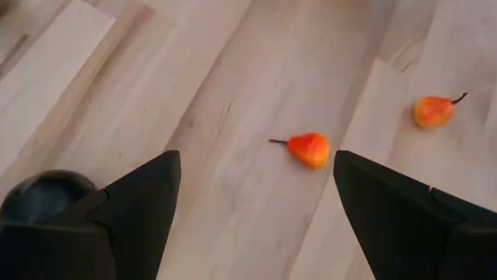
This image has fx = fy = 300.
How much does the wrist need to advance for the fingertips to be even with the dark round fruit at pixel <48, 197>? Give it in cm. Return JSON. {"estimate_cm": 6.0}
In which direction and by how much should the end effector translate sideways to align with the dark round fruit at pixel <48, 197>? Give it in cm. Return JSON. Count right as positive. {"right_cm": -12.4}
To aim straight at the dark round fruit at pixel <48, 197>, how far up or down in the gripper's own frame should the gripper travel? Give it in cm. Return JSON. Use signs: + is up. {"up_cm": -5.7}
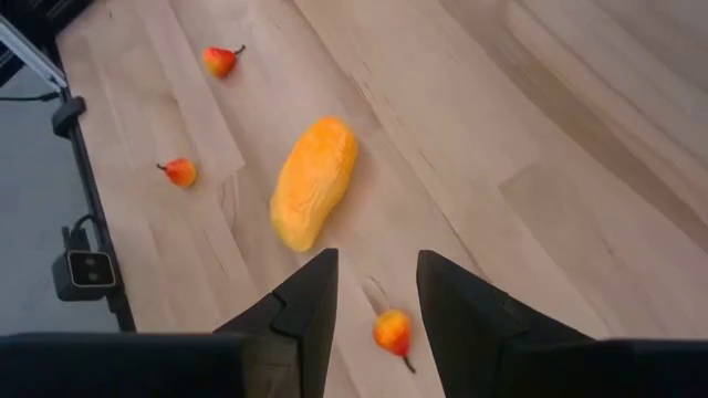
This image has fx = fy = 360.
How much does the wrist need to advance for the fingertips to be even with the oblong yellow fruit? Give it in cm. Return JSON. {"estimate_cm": 18.5}
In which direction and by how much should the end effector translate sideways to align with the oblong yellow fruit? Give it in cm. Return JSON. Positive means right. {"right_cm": -4.2}
